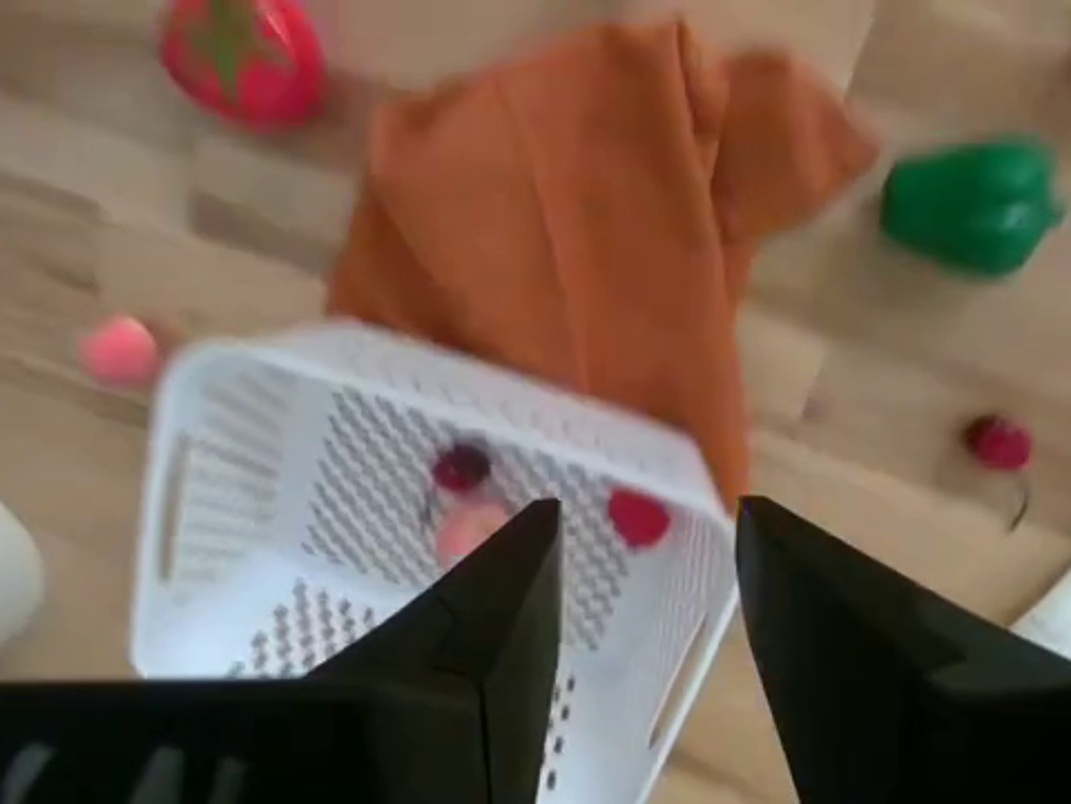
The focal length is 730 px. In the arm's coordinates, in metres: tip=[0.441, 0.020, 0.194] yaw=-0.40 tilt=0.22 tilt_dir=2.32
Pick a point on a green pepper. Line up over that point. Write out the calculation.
Green pepper: at (971, 204)
Spot straight below the gripper: (712, 329)
Offset right in the picture ≈ 0.082 m
Offset up in the picture ≈ 0.047 m
Picture right, in the arm's axes = (cos(yaw), sin(yaw)) = (cos(-0.40), sin(-0.40)) = (0.921, -0.389)
Picture up, in the arm's axes = (-sin(yaw), cos(yaw)) = (0.389, 0.921)
Move = offset right × picture right + offset up × picture up = 0.082 × (0.921, -0.389) + 0.047 × (0.389, 0.921) = (0.094, 0.011) m
Goal = tip + move = (0.441, 0.020) + (0.094, 0.011) = (0.535, 0.031) m
Length of the move = √(0.094² + 0.011²) = 0.095 m
Lined up to begin with (within 0.02 m)? 0.095 ≥ 0.02, so no
